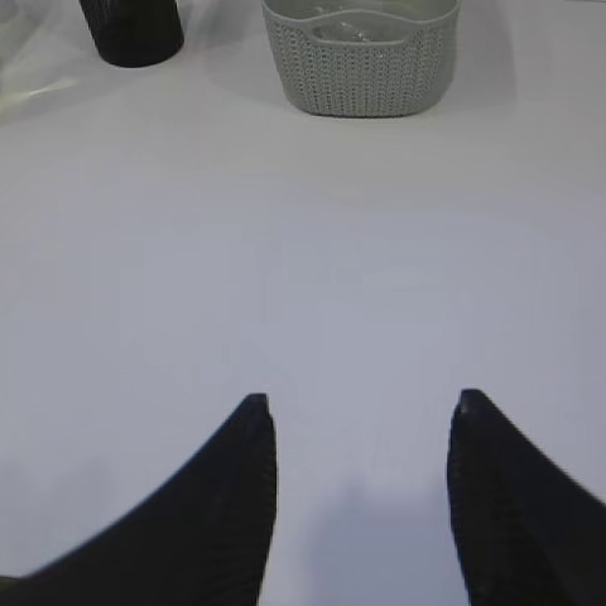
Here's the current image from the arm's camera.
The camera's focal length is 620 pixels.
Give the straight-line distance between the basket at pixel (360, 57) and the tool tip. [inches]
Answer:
15.2 inches
